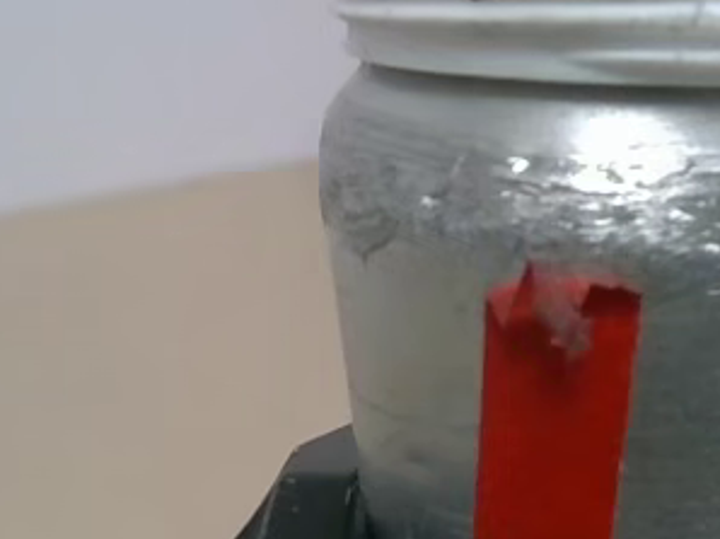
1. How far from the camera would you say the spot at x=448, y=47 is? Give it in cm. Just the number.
6.2
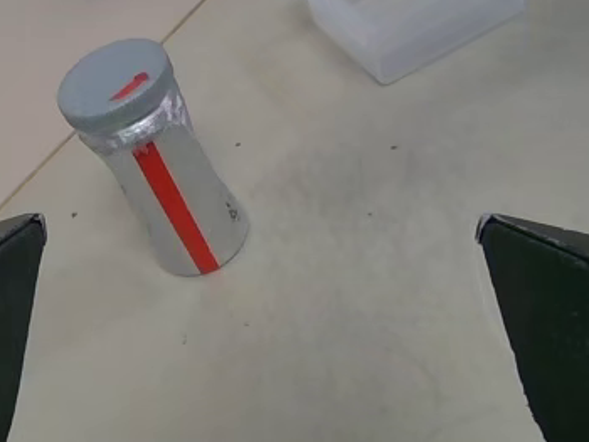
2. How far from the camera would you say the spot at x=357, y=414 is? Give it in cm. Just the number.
26.9
